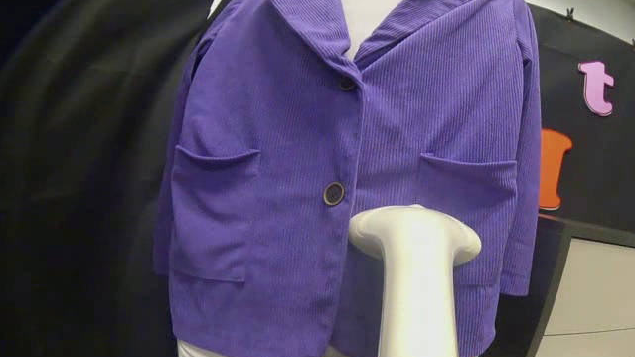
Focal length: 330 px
the purple corduroy jacket at pixel <293, 167> distance from viewpoint	12.4 in
which farther the beige cabinet at pixel <621, 327> or the garment steamer at pixel <418, 347>	The beige cabinet
depth reading for pixel <247, 129>	13.2 in
pixel <219, 264> distance from viewpoint	12.3 in
depth gap pixel <546, 110> vs pixel <371, 135>	25.6 in
pixel <306, 318> z-depth	11.1 in
